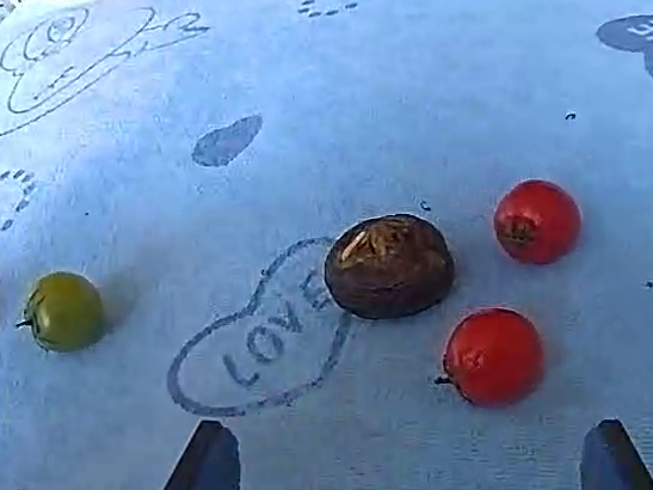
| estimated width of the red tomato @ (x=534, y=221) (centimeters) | 2.8 |
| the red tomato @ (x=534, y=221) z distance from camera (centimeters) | 23.4 |
